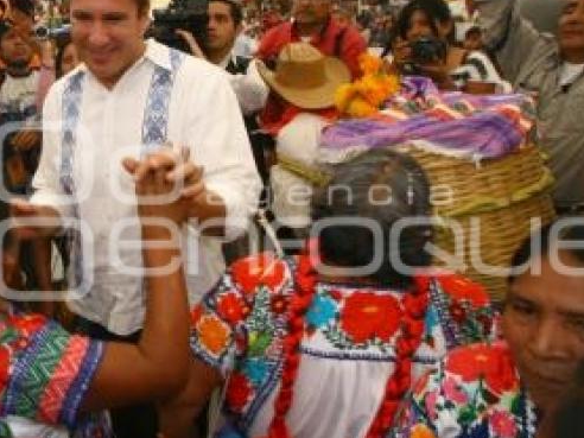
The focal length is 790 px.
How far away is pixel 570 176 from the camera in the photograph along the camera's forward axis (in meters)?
2.68

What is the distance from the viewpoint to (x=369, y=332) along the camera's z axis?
142cm

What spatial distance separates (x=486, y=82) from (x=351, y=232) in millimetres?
1726

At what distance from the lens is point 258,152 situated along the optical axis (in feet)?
11.7

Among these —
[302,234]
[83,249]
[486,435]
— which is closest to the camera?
[486,435]

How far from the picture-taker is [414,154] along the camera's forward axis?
6.51ft

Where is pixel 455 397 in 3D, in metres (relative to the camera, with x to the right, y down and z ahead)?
(0.24, 0.26, 1.19)

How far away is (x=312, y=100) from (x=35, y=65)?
70.3 inches

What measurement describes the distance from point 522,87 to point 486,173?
1101mm

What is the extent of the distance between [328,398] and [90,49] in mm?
1032

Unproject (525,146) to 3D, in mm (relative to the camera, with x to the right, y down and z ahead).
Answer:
(609, -190, 2105)

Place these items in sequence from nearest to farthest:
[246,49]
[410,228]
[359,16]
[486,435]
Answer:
[486,435] < [410,228] < [246,49] < [359,16]

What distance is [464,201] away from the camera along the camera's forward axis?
197cm

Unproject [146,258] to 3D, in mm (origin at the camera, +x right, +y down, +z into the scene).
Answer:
(-238, 64, 1270)

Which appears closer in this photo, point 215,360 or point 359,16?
point 215,360

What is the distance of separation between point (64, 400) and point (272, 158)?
2348 millimetres

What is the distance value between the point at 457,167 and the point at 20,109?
2.29m

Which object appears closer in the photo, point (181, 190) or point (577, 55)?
point (181, 190)

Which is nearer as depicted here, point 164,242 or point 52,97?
point 164,242

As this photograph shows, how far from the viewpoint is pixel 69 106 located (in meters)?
2.01

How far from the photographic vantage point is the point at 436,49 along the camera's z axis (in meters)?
3.08

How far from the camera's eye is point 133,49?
1.92 m

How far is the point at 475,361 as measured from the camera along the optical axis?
1.23 meters
